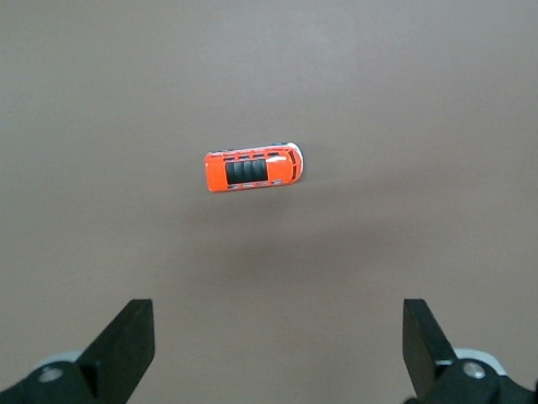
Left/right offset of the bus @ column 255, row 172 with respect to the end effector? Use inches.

left 2.1 inches

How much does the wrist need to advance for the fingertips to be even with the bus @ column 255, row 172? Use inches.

~14.0 inches

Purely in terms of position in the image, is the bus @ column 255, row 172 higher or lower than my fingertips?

higher

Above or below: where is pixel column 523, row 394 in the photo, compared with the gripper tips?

below

